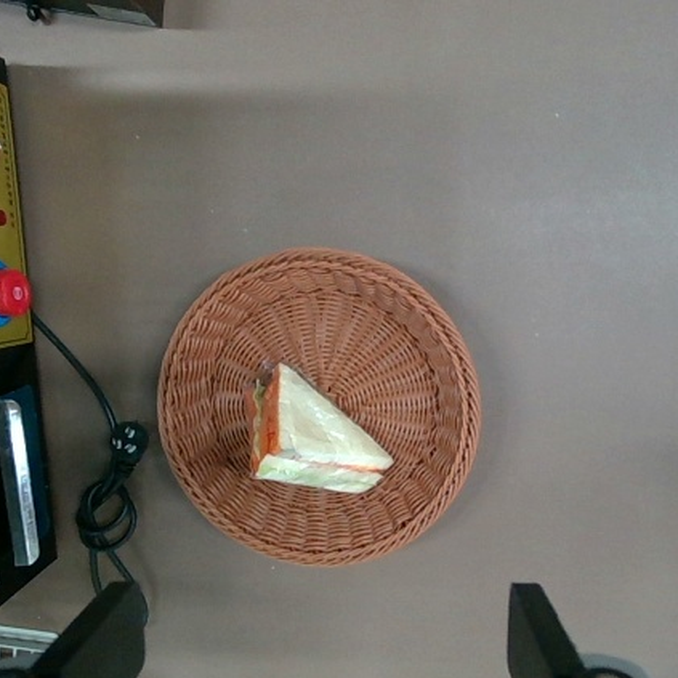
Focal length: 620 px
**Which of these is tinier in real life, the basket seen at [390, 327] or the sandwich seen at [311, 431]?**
the sandwich

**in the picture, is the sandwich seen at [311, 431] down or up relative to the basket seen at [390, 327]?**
down

